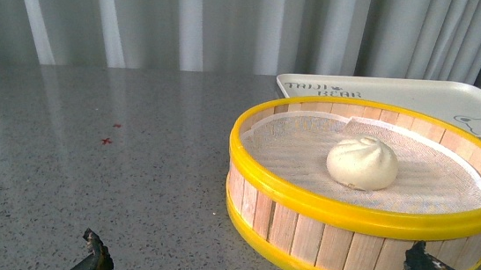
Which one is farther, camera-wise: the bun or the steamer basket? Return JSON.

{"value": "bun"}

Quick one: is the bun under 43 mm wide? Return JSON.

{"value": false}

